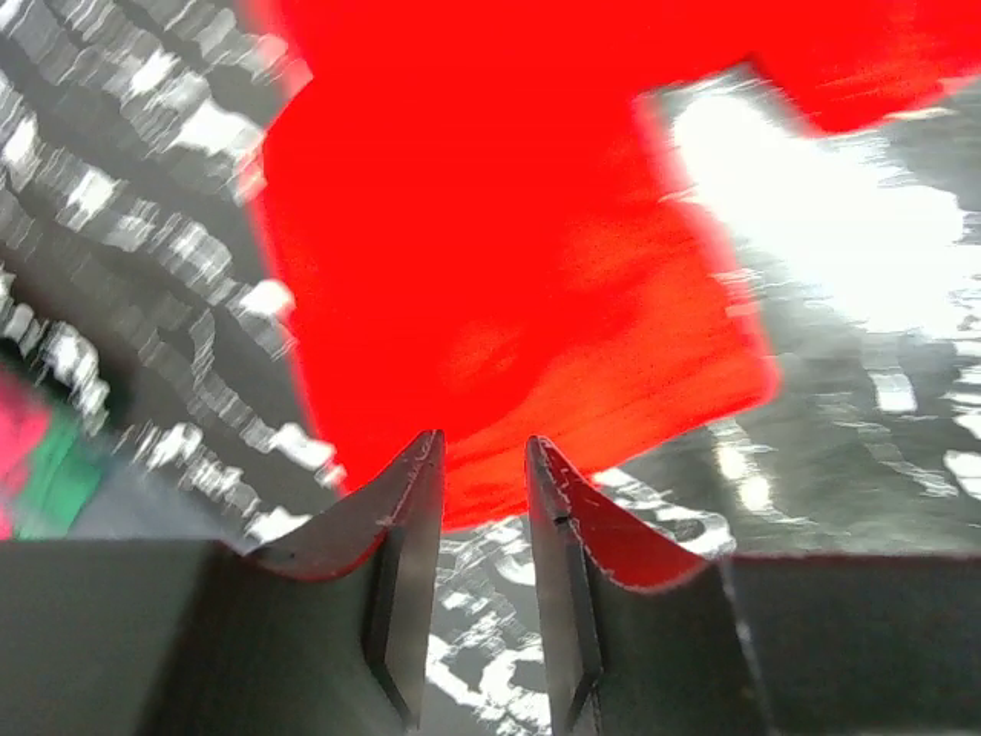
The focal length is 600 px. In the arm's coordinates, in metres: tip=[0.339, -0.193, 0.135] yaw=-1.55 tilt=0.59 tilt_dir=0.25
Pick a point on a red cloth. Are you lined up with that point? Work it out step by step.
Red cloth: at (491, 261)
Where the gripper would land: (531, 339)
Gap right in the picture ≈ -0.018 m
Gap up in the picture ≈ 0.033 m
Picture right, in the arm's axes = (cos(yaw), sin(yaw)) = (cos(-1.55), sin(-1.55)) = (0.021, -1.000)
Picture up, in the arm's axes = (-sin(yaw), cos(yaw)) = (1.000, 0.021)
Move = gap right × picture right + gap up × picture up = -0.018 × (0.021, -1.000) + 0.033 × (1.000, 0.021) = (0.033, 0.019) m
New position = tip + move = (0.339, -0.193) + (0.033, 0.019) = (0.372, -0.174) m
Distance to move = √(0.033² + 0.019²) = 0.038 m
Lined up (within 0.02 m)? 0.038 ≥ 0.02, so no
